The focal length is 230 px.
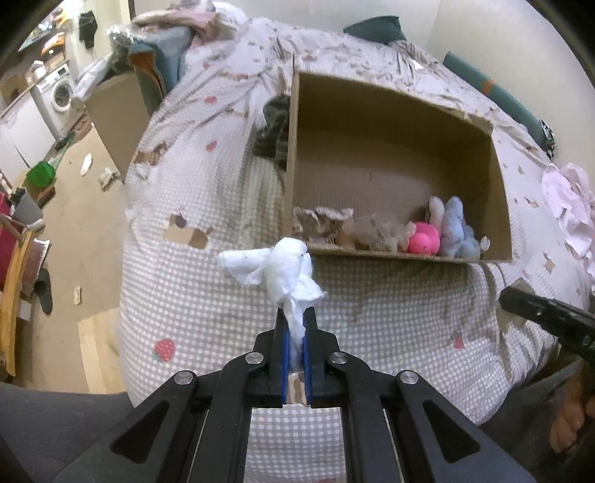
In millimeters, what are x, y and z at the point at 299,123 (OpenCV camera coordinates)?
(6, -171, 268)

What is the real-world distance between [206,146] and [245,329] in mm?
284

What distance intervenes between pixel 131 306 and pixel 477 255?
17.28 inches

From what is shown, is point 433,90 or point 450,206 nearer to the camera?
point 450,206

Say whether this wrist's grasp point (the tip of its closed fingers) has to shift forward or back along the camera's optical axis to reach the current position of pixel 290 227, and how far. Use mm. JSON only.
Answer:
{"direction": "forward", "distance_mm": 40}

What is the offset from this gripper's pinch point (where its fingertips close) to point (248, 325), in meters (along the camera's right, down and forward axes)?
(-0.044, 0.035, 0.078)

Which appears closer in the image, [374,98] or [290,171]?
[290,171]

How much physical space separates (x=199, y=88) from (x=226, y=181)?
294 mm

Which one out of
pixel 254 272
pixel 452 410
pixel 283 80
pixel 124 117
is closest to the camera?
pixel 452 410

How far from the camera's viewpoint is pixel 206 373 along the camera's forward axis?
0.599 feet

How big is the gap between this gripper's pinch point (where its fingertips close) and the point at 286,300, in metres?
0.031

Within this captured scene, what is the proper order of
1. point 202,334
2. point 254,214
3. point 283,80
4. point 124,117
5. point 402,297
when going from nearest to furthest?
point 202,334 → point 402,297 → point 254,214 → point 283,80 → point 124,117

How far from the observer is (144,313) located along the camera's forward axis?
20.3 centimetres

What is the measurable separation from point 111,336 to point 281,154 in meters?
0.639

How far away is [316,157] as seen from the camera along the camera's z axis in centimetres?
28.0

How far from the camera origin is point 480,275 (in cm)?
24.9

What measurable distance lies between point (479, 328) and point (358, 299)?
0.612ft

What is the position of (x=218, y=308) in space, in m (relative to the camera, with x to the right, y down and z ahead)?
(-0.076, 0.055, 0.213)

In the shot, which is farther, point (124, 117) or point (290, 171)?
point (124, 117)

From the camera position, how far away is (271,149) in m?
0.309

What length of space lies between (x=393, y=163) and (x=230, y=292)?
0.274 m

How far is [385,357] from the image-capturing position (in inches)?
8.06

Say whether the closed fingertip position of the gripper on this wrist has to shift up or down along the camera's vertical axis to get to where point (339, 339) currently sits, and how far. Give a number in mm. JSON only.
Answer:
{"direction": "down", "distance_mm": 49}

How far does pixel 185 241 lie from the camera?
24.2 cm

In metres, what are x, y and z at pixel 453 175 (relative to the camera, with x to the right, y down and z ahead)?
(0.262, -0.128, 0.296)

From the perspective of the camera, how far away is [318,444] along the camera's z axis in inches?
5.96

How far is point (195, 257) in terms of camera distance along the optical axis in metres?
0.234
